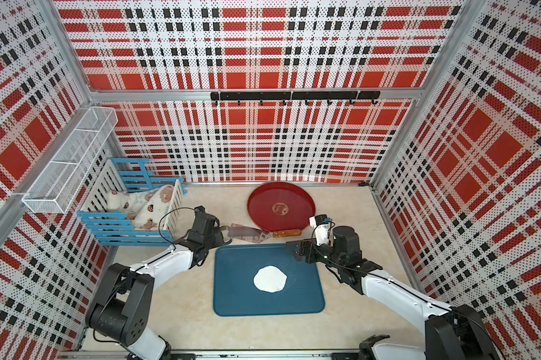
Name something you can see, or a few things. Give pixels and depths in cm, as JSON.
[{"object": "red round plate", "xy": [272, 207], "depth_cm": 114.4}, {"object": "black hook rail", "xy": [350, 96], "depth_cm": 90.5}]
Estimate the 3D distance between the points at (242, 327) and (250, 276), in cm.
17.2
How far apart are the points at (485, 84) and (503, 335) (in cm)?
67.7
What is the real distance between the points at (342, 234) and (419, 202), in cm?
52.3
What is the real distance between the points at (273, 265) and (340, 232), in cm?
34.7
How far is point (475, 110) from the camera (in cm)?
73.8
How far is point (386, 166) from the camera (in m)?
1.159
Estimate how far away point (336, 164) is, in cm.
121.6
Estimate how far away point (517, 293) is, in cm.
62.7
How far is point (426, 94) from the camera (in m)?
0.900
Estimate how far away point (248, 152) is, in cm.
116.6
